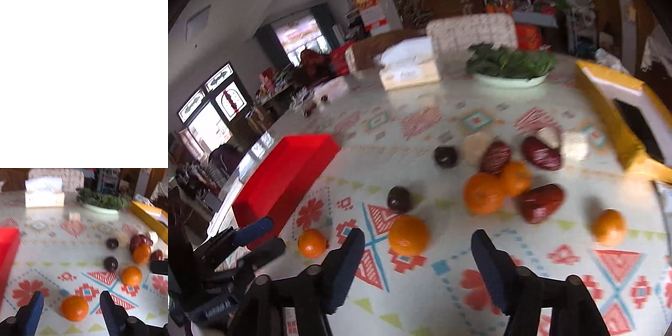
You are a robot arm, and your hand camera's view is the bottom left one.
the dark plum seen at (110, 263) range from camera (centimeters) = 22.8
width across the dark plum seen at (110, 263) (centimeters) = 2.8
